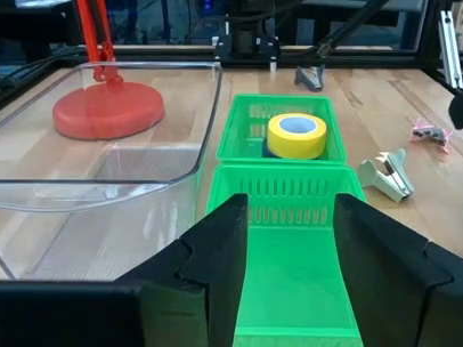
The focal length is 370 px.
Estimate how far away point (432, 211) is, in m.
0.36
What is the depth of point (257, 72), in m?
0.73
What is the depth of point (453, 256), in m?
0.07
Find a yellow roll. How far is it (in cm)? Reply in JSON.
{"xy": [297, 135], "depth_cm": 37.3}
